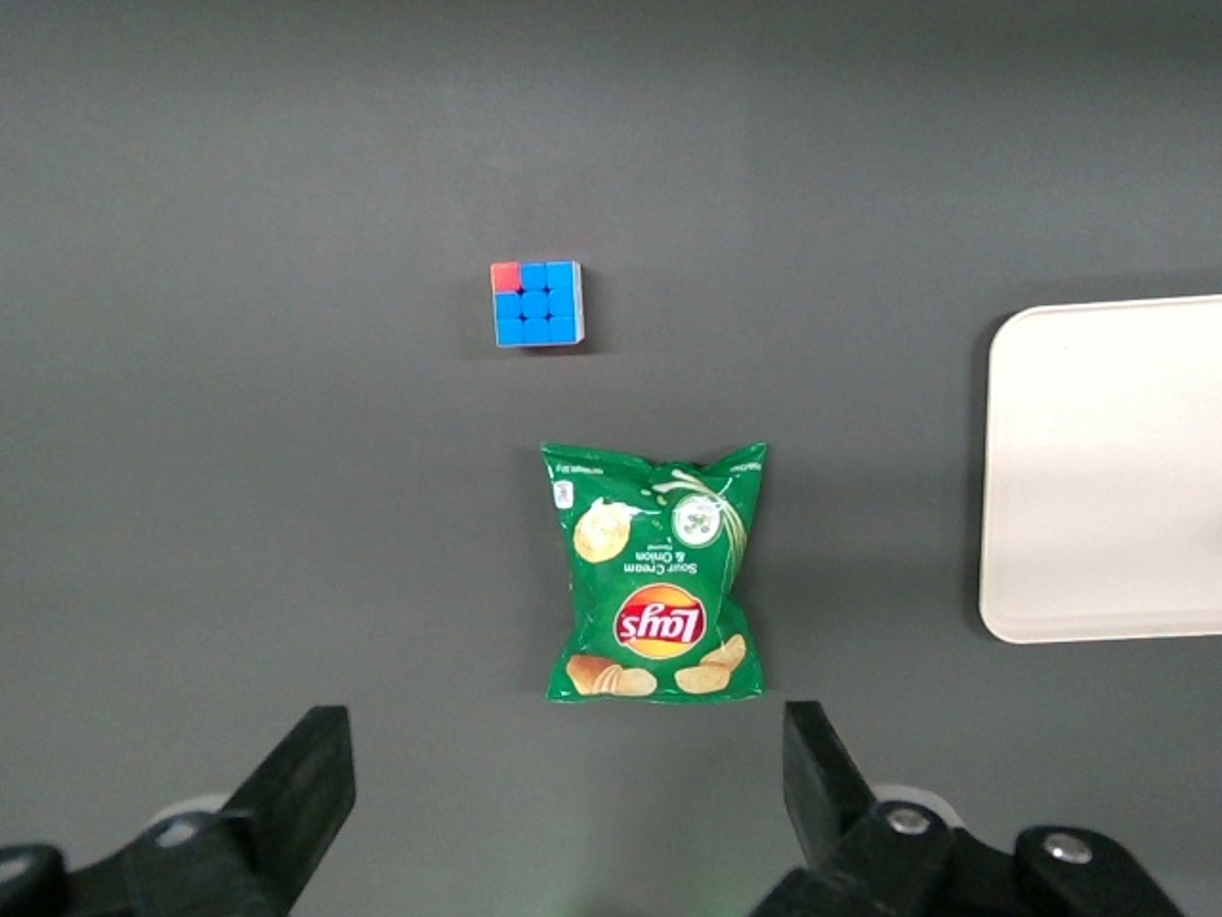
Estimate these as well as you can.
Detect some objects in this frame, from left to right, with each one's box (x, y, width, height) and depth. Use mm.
- rubik's cube: [491, 262, 93, 86], 494 mm
- green chip bag: [542, 443, 224, 260], 529 mm
- white tray: [980, 296, 242, 346], 565 mm

